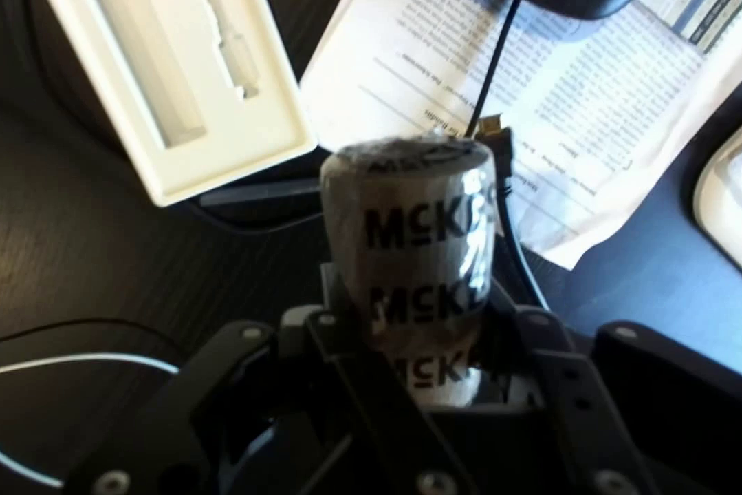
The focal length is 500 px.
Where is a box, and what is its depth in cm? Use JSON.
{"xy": [253, 135], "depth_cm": 25.6}
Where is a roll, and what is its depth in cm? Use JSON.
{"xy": [415, 266], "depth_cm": 12.5}
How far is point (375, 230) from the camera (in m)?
0.124
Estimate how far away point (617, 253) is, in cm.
31.8
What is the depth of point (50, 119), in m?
0.262
